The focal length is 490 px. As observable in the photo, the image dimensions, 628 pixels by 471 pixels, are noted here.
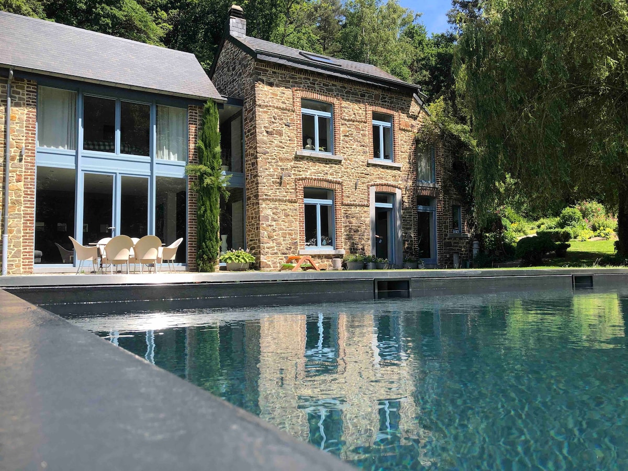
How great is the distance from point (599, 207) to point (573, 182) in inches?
378

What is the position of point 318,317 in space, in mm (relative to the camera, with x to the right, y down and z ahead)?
(60, 1002, 6000)

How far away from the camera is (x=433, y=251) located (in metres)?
17.2

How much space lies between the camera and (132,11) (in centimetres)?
2161

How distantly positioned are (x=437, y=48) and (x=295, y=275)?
29.6 meters

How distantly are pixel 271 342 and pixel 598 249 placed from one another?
56.0 ft

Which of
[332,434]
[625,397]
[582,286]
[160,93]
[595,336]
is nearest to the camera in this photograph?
[332,434]

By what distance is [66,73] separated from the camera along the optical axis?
11.5 metres

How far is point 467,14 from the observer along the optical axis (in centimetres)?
3092

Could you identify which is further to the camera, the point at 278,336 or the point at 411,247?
the point at 411,247

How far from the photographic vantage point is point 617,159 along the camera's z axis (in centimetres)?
1134

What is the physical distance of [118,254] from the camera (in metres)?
9.76

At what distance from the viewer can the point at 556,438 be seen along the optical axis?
2.09m

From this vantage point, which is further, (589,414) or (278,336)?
(278,336)

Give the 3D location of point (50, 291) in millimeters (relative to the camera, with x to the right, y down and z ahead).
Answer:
(-3381, 722, 6336)

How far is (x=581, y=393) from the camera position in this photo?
8.82 ft

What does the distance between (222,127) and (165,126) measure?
358 centimetres

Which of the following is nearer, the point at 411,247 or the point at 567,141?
the point at 567,141

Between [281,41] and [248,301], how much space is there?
23.5 meters

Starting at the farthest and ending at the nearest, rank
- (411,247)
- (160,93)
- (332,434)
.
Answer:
1. (411,247)
2. (160,93)
3. (332,434)

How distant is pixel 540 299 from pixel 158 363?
681 centimetres

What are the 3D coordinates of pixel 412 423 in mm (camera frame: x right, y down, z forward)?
(448, 856, 2254)

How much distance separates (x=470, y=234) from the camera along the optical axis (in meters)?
17.9
